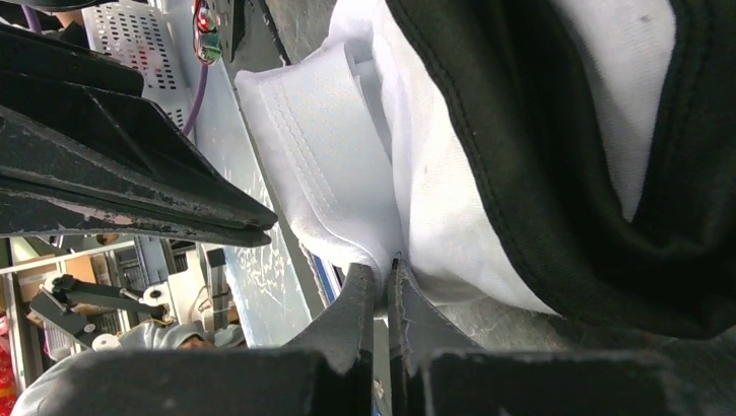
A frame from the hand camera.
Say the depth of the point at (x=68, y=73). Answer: 156 mm
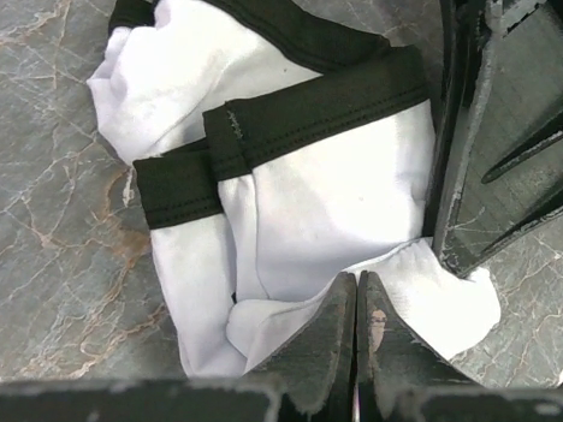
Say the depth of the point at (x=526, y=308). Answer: 196 mm
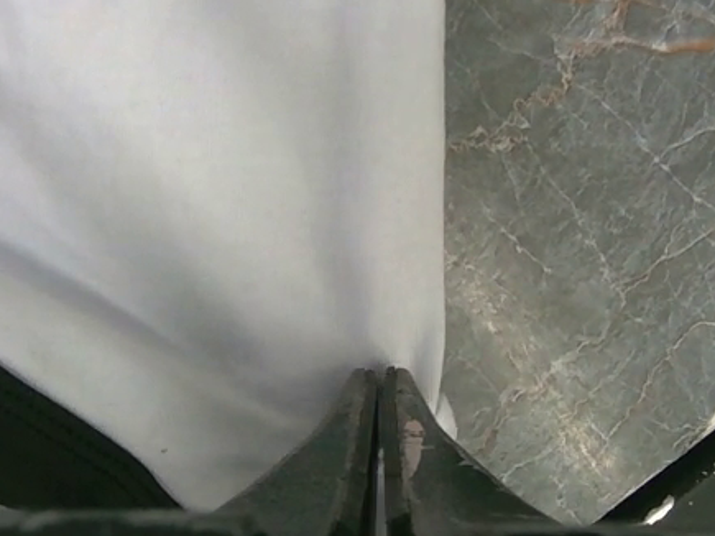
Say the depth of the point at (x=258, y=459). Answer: 154 mm
